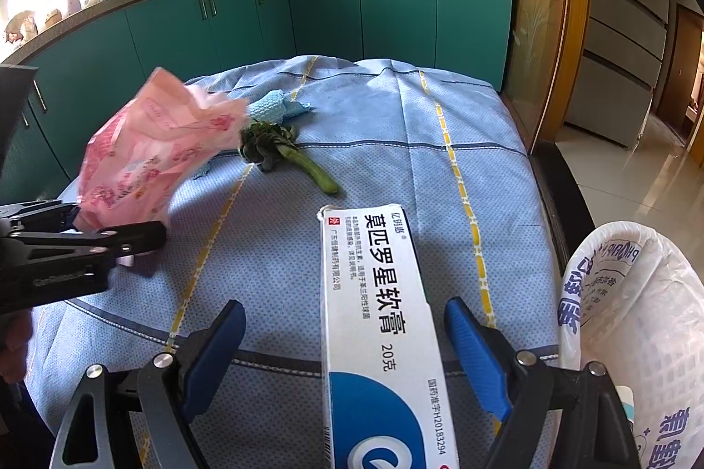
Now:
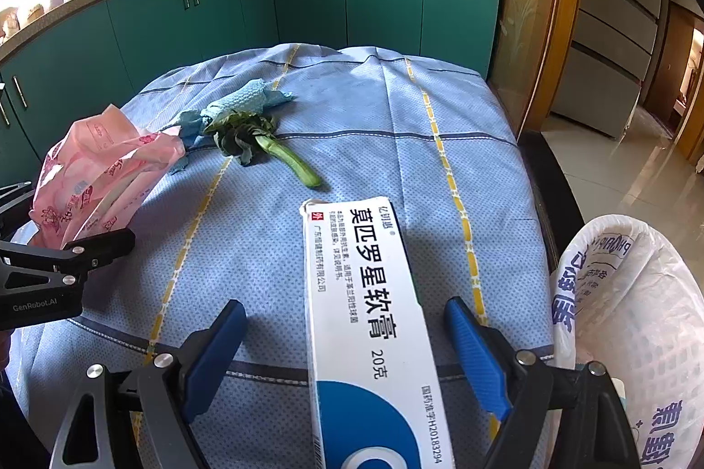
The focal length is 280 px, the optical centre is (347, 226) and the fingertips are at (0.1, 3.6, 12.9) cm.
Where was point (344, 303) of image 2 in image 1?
[357, 300]
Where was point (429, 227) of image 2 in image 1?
[440, 232]
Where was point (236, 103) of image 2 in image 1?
[257, 113]
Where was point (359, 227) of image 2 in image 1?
[373, 231]
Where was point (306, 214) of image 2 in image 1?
[323, 218]
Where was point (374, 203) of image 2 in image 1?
[387, 209]
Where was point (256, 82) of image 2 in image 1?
[276, 93]
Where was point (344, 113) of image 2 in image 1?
[360, 124]
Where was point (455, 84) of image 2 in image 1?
[467, 95]
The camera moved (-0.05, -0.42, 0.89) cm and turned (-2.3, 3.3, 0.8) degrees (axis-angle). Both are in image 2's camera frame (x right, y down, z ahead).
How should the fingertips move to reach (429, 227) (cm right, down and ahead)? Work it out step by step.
In image 1: (440, 232)
Lens distortion: small
Without the rotation = (440, 232) rotated by (2.3, -3.3, -0.8) degrees = (422, 220)
Shift in x = 422 − 429 = -7 px, too small to triangulate
Estimated depth ≈ 14.5 cm
Right of the camera ≈ 4.4 cm
Down from the camera ≈ 0.0 cm
From the fingertips = (right, down, depth) − fingertips = (4.4, 0.0, 14.5) − (0.1, 3.6, 12.9) = (4.3, -3.6, 1.6) cm
Between the fingers? no
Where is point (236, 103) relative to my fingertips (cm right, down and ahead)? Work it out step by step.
In image 1: (257, 113)
Lens distortion: too large to triangulate
Estimated depth ≈ 20.1 cm
Right of the camera ≈ -9.1 cm
Down from the camera ≈ -10.1 cm
From the fingertips = (right, down, depth) − fingertips = (-9.1, -10.1, 20.1) − (0.1, 3.6, 12.9) = (-9.2, -13.7, 7.2) cm
Between the fingers? no
